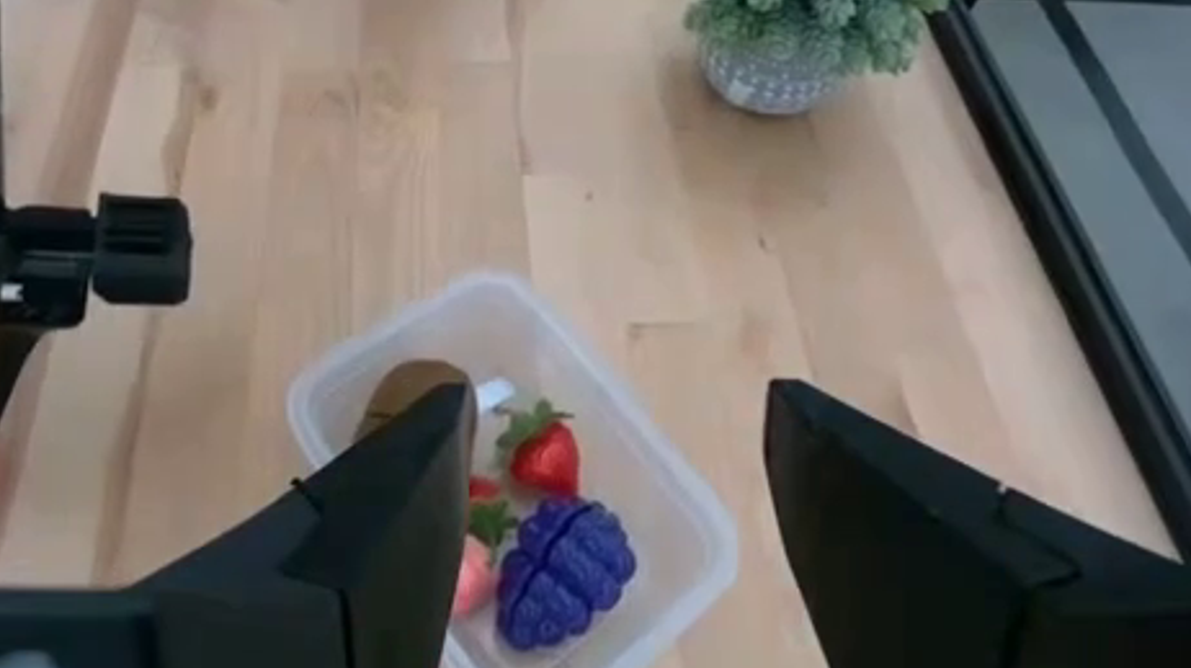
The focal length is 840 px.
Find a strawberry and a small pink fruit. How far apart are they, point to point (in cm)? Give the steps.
Strawberry: pixel (540, 457), depth ≈ 36.2 cm
Small pink fruit: pixel (483, 581), depth ≈ 33.9 cm
Offset in the image plane ≈ 5.1 cm
Depth offset = 36.2 - 33.9 = 2.3 cm
Total distance = √(offset in the image plane² + depth offset²) = √(5.1² + 2.3²) = 5.6 cm
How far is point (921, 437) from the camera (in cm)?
41.7
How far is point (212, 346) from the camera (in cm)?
40.5
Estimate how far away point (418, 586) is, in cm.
7.9
